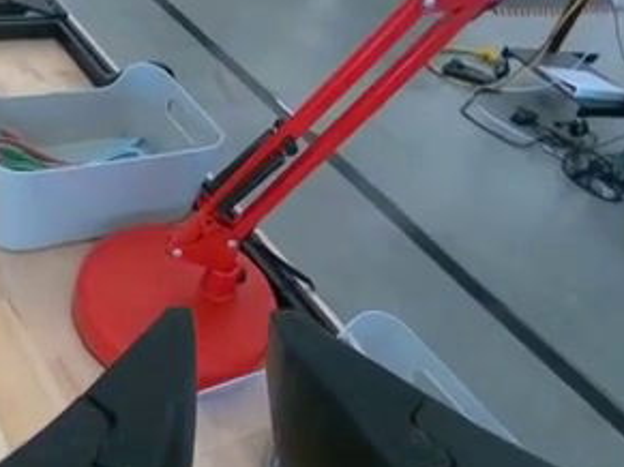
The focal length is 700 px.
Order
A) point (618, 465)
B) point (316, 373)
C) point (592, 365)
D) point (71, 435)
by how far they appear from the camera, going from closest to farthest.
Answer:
point (71, 435) → point (316, 373) → point (618, 465) → point (592, 365)

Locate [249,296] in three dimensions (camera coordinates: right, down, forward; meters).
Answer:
(-0.047, 0.046, 0.515)

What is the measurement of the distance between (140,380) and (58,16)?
0.805 m

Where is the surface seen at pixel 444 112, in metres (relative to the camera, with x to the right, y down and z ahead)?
(0.573, -0.545, 3.331)

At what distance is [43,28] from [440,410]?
2.621ft

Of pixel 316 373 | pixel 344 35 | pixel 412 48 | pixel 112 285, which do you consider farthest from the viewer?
pixel 344 35

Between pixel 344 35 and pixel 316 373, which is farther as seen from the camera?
pixel 344 35

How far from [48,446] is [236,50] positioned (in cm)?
328.8

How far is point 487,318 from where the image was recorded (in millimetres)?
2293

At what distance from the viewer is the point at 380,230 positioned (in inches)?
96.62

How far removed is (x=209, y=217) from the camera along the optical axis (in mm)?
454

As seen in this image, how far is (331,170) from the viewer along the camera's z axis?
262.8 cm

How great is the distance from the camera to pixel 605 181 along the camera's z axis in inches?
130.31

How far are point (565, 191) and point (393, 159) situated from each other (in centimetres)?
76.1

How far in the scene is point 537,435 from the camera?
1.978 m

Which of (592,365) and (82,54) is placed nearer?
(82,54)

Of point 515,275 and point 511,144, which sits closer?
point 515,275

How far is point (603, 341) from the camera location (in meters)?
2.402

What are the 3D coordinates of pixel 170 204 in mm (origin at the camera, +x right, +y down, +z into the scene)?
(-116, -23, 562)

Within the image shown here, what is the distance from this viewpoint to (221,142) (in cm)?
55.3

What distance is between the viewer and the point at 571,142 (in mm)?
3441

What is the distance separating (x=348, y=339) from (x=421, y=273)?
1914 millimetres

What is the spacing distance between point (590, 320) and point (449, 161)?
33.17 inches
